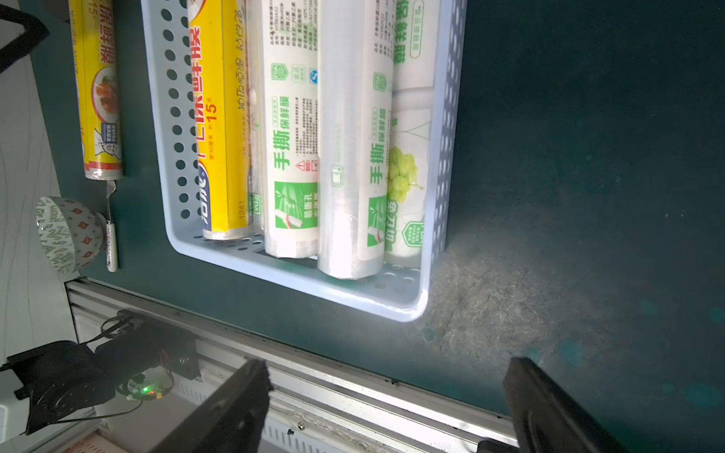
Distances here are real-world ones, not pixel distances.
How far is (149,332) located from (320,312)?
32.0 centimetres

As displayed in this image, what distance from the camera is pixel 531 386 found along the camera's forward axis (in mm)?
81

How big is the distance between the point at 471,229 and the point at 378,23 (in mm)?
154

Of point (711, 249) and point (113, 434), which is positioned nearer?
point (711, 249)

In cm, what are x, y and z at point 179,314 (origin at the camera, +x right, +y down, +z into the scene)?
(-27.5, 12.3, 44.9)

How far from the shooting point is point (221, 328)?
0.412 meters

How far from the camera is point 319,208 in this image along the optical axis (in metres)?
0.191

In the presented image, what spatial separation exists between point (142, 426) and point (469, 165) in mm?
737

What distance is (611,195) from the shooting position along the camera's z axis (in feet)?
0.599

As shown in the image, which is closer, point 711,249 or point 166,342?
point 711,249

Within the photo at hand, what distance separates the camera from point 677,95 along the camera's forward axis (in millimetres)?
159

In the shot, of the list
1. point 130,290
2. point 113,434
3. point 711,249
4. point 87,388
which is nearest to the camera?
point 711,249

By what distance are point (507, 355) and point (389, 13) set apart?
25.2 cm

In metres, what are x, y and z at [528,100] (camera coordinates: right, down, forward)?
(0.119, -0.084, 0.195)

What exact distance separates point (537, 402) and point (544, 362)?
0.599ft

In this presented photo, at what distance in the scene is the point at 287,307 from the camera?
344 millimetres

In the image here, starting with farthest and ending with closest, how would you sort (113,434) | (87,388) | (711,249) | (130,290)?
(113,434) → (130,290) → (87,388) → (711,249)

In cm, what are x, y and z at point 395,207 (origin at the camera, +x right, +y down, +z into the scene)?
(2.5, -1.3, 20.2)

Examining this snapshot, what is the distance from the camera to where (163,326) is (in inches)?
18.10

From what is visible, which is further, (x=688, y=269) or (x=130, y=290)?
(x=130, y=290)

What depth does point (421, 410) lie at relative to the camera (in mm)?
282

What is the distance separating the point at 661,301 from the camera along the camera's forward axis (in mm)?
181

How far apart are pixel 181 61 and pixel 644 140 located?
0.360 metres
